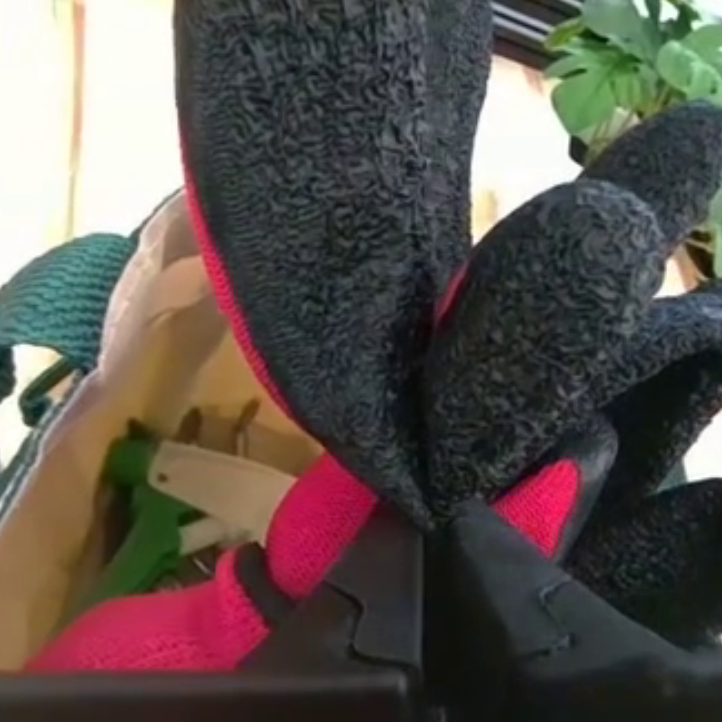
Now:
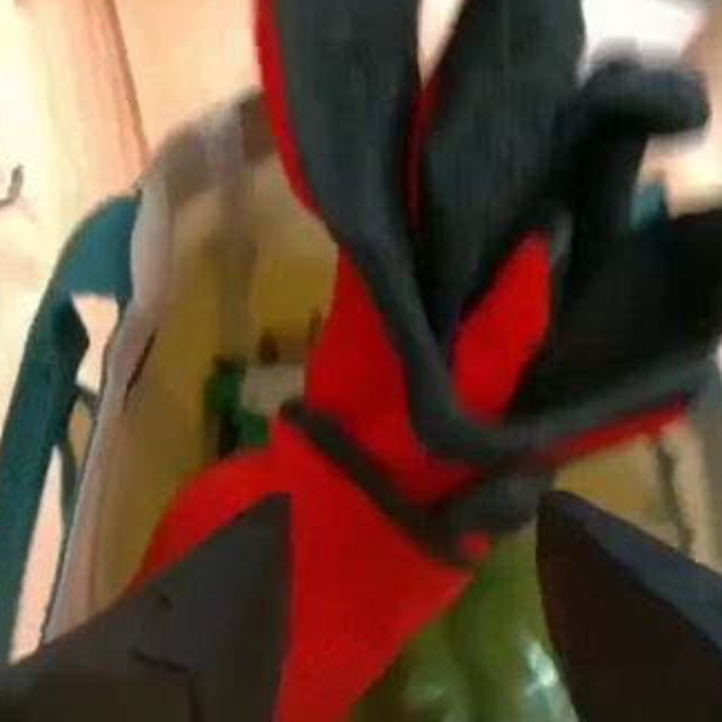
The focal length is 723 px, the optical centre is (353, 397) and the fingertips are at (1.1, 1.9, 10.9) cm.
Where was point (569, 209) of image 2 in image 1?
[616, 433]
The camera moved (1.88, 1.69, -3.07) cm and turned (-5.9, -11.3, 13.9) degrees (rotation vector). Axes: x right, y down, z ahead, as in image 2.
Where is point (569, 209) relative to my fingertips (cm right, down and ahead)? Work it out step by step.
Match in image 1: (616, 433)
Lens distortion: small
Corrected for the turn = (616, 433) rotated by (5.9, 11.3, -13.9) degrees = (785, 269)
Parallax in x = 785 − 569 = 216 px
Pixels from centre = 785 − 353 = 432 px
Depth = (focal length × move right − pixels from centre × move ahead) / parallax = (723 × 1.88 − 432 × (-3.07)) / 216 = (1359.24 − (-1326.24)) / 216 = 2685.48 / 216 = 12.4 cm
Right of the camera = (x − centre x) × depth / focal length = (569 − 353) × 12.4 / 723 = 3.7 cm
Down from the camera = (y − centre y) × depth / focal length = (209 − 397) × 12.4 / 723 = -3.2 cm
From the fingertips = (right, down, depth) − fingertips = (3.7, -3.2, 12.4) − (1.1, 1.9, 10.9) = (2.6, -5.1, 1.5) cm
Between the fingers? no
